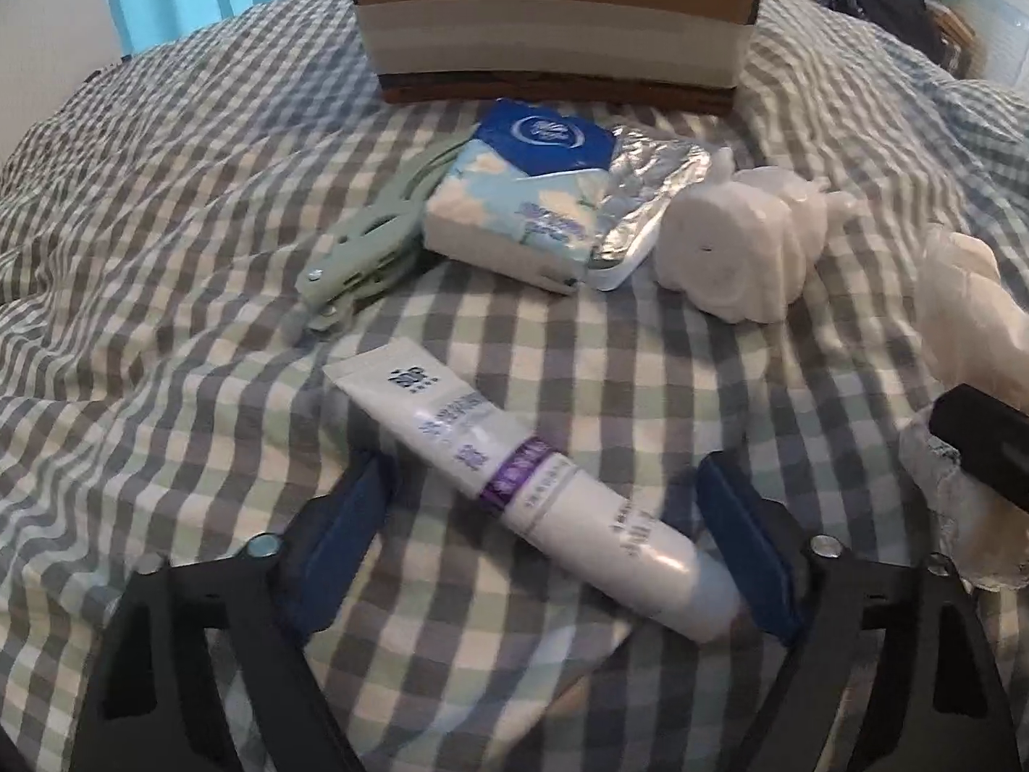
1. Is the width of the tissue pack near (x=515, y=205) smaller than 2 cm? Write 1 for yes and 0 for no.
0
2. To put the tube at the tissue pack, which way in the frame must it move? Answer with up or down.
up
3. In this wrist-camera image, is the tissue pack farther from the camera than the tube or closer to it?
farther
